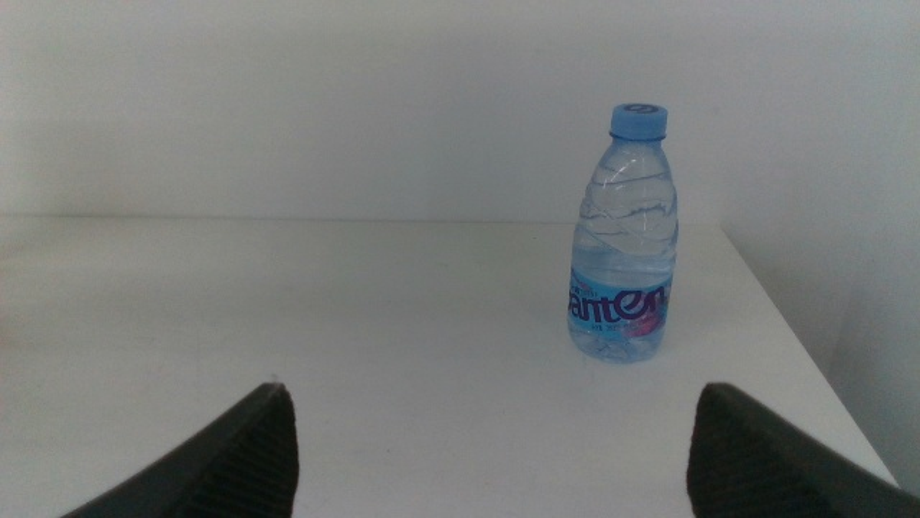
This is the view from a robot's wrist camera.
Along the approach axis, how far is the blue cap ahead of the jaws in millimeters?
282 mm
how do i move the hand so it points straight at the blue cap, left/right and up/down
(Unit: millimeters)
Right 97 mm, then up 13 mm
